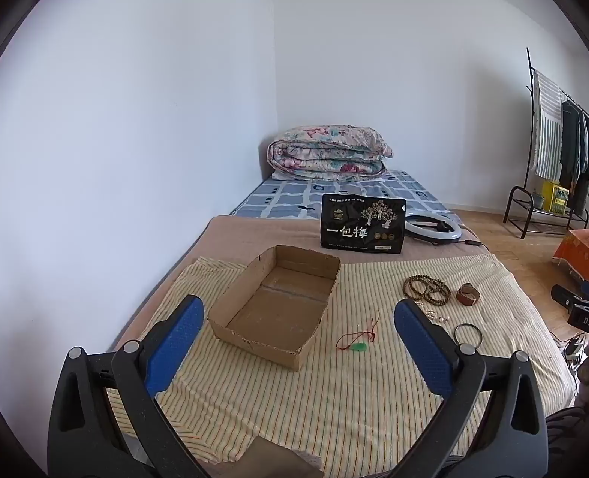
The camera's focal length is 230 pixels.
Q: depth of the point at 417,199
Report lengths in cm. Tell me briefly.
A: That's 106.9 centimetres.
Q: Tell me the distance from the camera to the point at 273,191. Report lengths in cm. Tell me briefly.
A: Approximately 119.0 centimetres.
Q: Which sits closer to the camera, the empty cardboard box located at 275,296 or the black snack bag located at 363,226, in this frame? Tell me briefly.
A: The nearer one is the empty cardboard box.
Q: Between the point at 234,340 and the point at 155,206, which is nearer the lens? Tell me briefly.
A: Pretty sure it's the point at 234,340.
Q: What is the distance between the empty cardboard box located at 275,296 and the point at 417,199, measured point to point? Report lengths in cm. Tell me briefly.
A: That's roughly 96.0 centimetres.
